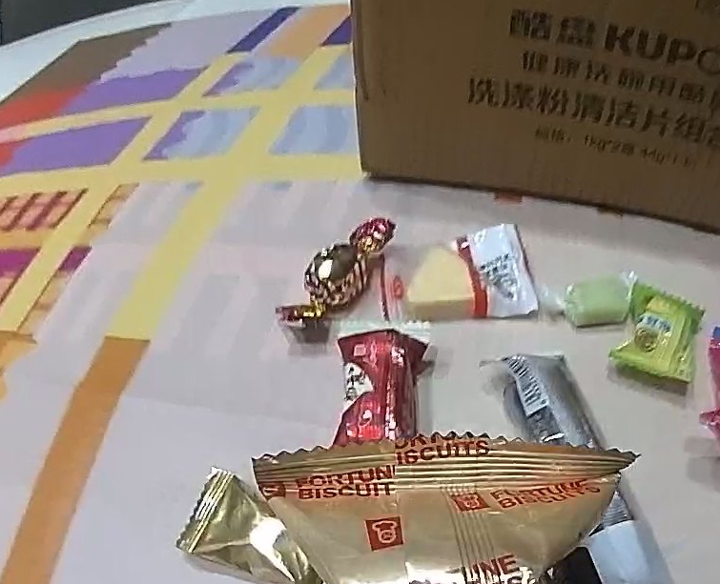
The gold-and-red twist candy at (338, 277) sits 0.223 metres from the camera.
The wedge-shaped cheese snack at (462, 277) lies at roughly 0.224 metres from the camera.
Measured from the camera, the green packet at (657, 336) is 0.191 metres away.
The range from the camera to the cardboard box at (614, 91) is 0.219 metres.
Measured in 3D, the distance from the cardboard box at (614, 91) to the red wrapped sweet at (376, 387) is 0.156 metres.
